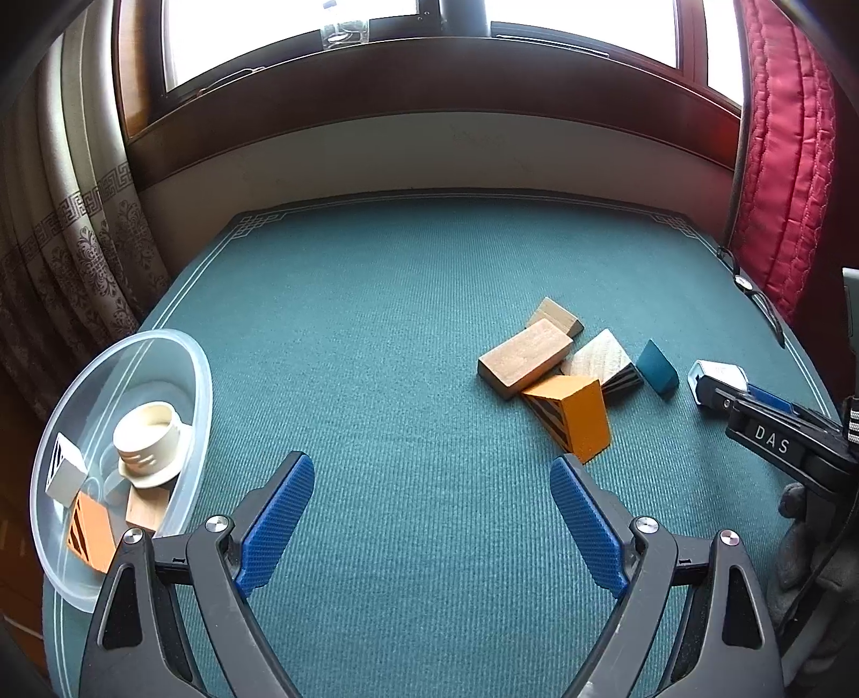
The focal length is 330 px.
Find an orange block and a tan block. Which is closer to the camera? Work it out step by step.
Orange block: pixel (568, 406), depth: about 15.6 cm
Tan block: pixel (517, 362), depth: about 19.3 cm
Compare the depths: 15.6 < 19.3
Closer to the camera: orange block
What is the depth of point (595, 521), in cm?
7.4
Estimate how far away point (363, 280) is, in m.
0.283
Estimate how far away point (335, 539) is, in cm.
14.0
